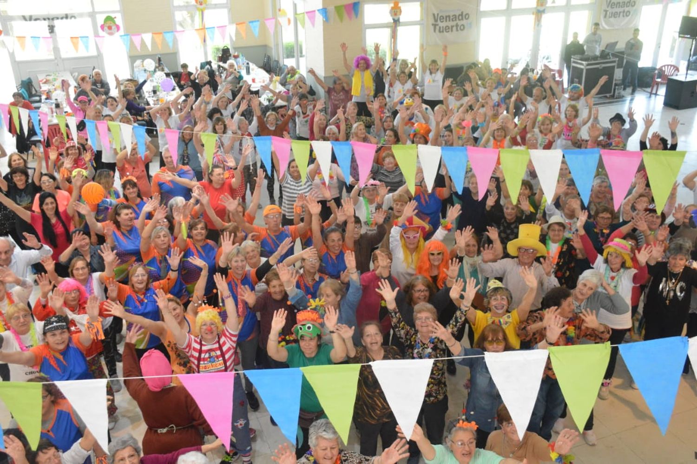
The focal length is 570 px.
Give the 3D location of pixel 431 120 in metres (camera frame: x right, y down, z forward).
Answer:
(1.19, -1.59, 8.20)

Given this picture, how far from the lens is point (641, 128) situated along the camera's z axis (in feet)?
39.6

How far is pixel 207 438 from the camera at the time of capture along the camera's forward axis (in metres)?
4.23

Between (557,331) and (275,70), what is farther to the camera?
(275,70)

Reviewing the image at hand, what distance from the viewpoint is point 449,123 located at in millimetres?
7898

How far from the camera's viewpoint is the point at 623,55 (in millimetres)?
14570

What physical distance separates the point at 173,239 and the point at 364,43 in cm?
832

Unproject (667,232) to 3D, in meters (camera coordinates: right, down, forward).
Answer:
(2.58, 0.00, 4.65)

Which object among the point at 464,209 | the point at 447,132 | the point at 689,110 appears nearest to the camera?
the point at 464,209

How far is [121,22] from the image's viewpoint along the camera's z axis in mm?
15008

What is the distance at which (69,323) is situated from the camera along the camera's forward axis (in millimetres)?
4027

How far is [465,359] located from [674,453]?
1.78 meters

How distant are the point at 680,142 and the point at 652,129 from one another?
0.92 m

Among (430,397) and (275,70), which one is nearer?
(430,397)

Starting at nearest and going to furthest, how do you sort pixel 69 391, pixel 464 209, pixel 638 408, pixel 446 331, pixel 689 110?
pixel 69 391 → pixel 446 331 → pixel 638 408 → pixel 464 209 → pixel 689 110

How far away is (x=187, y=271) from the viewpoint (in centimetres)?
480

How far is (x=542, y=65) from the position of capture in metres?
14.7

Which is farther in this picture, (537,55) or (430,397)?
(537,55)

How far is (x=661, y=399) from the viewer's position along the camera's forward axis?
3.01 meters

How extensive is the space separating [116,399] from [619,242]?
4.28 metres

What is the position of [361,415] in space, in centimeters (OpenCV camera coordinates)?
(9, 119, 371)

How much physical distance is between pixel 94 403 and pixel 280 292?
155 centimetres

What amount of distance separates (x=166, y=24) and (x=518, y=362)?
1499 centimetres
